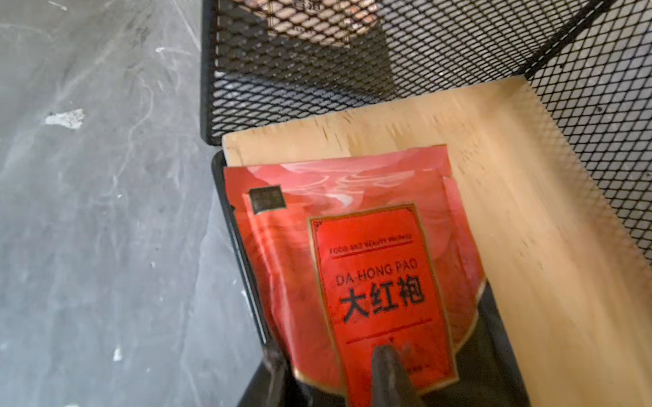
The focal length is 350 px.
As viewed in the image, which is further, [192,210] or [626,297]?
[626,297]

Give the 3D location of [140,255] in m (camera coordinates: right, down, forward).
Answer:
(-0.057, 0.014, 0.110)

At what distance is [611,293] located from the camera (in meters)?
0.143

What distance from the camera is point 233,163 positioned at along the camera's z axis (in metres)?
0.114

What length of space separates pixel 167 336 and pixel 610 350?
0.492 feet

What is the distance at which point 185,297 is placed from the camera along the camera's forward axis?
0.360 ft

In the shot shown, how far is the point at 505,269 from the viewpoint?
5.18 inches

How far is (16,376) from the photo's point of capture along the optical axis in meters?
0.092

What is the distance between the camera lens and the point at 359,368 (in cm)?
8.8

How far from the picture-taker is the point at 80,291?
0.335 ft

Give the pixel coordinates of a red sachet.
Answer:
[375, 284]

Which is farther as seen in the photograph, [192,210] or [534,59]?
[534,59]

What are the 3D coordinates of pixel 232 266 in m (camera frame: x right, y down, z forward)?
(-0.030, 0.019, 0.117)

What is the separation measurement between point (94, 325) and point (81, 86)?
0.250ft

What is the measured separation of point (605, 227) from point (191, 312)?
0.555 feet

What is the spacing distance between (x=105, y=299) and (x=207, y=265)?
29mm

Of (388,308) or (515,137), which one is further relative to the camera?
(515,137)

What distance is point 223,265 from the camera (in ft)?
0.381
